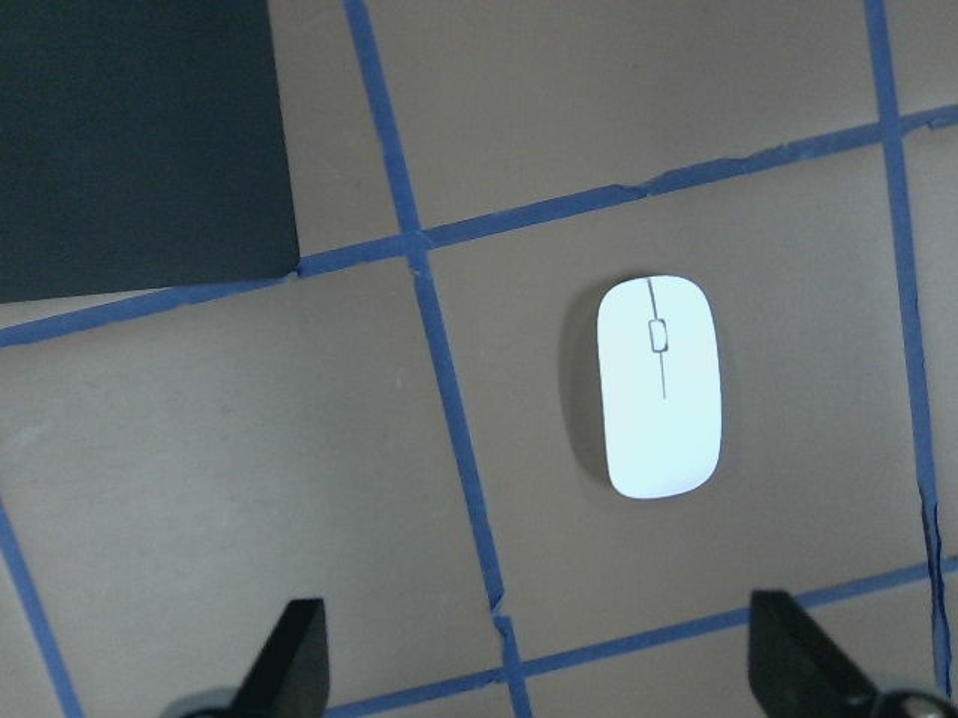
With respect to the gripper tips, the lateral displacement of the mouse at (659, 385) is 7.1 centimeters to the right.
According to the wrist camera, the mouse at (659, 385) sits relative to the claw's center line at 2.8 centimeters up.
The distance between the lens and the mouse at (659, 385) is 33.1 centimeters.
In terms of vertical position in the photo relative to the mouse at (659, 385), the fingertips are further down.
